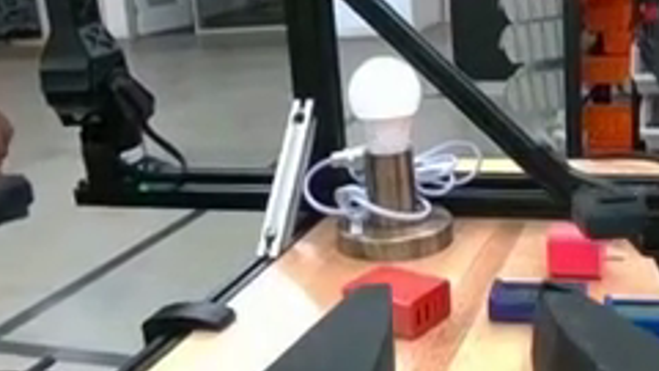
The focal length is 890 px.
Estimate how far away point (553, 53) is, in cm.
279.2
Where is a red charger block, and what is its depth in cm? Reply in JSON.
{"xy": [421, 289], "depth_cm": 57.3}
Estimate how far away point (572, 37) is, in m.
2.69
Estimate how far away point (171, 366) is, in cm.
55.1
